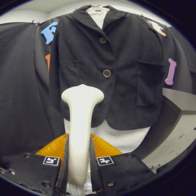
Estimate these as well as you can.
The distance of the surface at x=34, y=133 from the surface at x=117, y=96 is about 114.3 centimeters.
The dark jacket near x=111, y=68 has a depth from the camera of 23.7 centimeters.
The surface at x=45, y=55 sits 67.2 centimeters from the camera.
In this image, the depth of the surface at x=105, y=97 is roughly 25.6 centimeters.
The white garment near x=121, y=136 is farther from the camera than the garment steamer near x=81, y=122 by 15.3 centimeters.
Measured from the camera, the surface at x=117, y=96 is 25.9 centimeters away.
